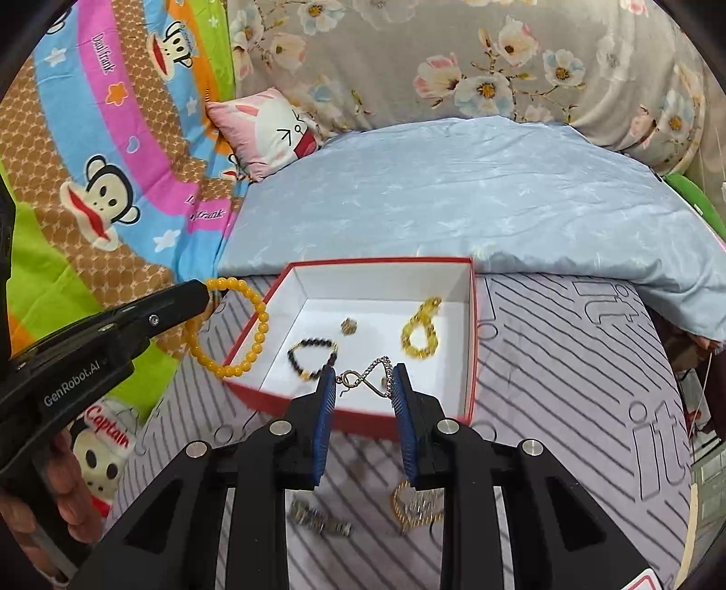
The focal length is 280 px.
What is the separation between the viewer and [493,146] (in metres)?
0.650

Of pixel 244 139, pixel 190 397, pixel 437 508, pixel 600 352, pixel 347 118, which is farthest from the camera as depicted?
pixel 347 118

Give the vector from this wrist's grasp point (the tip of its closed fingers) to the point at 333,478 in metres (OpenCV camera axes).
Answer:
(-0.029, 0.115, 0.084)

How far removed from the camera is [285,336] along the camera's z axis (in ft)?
1.142

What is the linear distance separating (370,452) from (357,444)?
0.014m

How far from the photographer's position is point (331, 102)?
869 millimetres

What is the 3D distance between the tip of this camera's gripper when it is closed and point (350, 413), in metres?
0.076

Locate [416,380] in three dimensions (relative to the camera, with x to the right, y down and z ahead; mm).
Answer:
(51, 73, 268)

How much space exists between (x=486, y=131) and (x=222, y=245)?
33.95 inches

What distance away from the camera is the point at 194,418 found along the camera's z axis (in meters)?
0.280

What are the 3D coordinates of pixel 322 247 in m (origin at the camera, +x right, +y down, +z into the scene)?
(-0.064, -0.088, 0.420)

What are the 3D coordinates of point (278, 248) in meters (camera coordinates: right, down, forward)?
(-0.144, -0.095, 0.448)

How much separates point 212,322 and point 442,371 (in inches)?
14.00

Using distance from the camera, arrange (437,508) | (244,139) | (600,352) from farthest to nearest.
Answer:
1. (244,139)
2. (600,352)
3. (437,508)

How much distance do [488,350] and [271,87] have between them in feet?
3.913

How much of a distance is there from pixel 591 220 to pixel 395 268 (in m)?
0.358

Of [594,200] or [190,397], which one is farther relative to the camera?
[594,200]

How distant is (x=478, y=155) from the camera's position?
24.17 inches

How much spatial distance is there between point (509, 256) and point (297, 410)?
32.8 cm

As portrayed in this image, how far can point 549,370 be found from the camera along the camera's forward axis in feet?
0.765

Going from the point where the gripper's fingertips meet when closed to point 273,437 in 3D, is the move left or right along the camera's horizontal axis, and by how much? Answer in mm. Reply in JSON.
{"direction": "left", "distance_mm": 27}

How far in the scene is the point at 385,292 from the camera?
0.349 meters

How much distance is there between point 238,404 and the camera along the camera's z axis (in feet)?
0.943

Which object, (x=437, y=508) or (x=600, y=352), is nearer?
(x=437, y=508)

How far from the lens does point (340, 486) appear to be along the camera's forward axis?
20.7cm

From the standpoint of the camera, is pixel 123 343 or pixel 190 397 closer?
pixel 123 343

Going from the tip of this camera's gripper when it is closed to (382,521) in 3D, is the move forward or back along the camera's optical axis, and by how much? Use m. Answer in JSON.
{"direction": "forward", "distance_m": 0.049}
